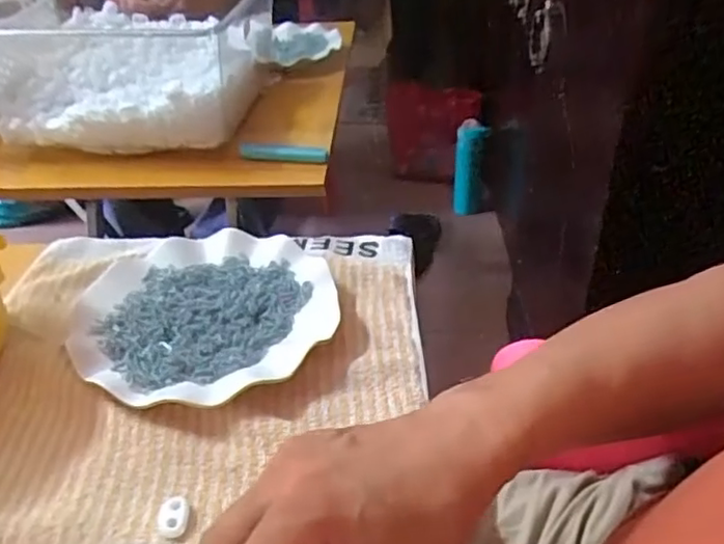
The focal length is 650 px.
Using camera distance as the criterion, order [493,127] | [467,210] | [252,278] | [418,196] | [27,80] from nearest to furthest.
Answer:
[252,278], [27,80], [493,127], [467,210], [418,196]

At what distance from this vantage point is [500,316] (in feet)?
4.465

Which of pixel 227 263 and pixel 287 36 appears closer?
pixel 227 263

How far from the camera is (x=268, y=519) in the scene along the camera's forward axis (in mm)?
252

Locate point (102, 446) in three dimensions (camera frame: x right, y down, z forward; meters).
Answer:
(-0.155, 0.104, 0.390)

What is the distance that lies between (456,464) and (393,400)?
0.145 metres

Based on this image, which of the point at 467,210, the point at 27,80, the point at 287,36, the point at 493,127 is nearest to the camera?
the point at 27,80

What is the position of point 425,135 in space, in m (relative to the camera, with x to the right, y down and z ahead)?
(0.159, -0.341, 1.633)

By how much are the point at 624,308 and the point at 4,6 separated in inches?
35.71

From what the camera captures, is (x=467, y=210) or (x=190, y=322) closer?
(x=190, y=322)

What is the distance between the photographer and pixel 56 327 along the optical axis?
468mm

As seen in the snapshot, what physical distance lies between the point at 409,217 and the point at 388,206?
0.941 feet

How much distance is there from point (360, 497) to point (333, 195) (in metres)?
1.480

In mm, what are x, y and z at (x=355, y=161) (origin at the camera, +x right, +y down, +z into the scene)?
(-17, -283, 1674)

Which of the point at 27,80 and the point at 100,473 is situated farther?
the point at 27,80

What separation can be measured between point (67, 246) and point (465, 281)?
0.967 m

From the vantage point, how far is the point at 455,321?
1.349 meters

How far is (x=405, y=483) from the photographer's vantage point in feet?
0.865

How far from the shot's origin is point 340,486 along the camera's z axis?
0.256 meters

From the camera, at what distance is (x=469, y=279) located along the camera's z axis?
140.9 cm

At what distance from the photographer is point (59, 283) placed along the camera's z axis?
518 millimetres

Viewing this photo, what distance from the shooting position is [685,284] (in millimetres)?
388

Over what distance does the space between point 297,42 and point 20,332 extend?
699 millimetres
